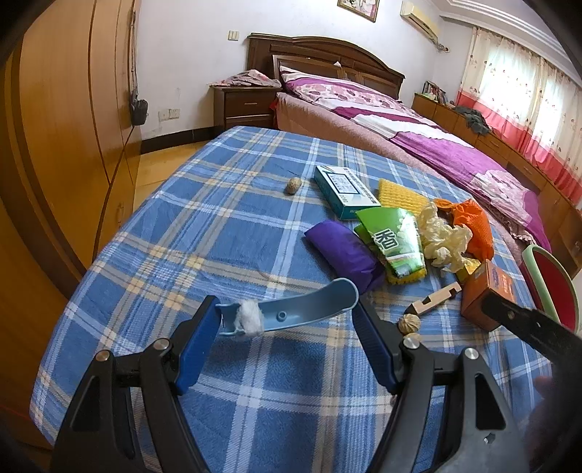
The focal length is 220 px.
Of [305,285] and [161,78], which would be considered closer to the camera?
[305,285]

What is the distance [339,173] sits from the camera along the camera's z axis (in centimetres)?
26.9

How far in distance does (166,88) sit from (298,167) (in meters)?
1.723

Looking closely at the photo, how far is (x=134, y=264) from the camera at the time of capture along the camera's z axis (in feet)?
0.503

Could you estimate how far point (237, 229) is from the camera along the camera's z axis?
20.0 cm

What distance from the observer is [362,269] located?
0.157 meters

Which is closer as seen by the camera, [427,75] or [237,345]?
[237,345]

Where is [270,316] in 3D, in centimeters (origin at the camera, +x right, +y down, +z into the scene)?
(-1.0, 4.2, 11.7)

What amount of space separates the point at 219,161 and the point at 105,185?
1.756 ft

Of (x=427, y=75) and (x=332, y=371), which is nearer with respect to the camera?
(x=332, y=371)

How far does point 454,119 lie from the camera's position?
209.8 cm

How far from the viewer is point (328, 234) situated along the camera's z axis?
0.609 ft

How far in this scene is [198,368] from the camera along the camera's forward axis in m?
0.072

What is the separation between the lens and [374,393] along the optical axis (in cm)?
11.1

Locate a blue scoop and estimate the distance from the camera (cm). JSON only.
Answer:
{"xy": [291, 309], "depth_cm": 11.9}

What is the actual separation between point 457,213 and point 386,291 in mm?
171

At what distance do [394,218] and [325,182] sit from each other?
111mm

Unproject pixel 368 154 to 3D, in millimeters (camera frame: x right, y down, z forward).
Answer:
(157, -169, 397)
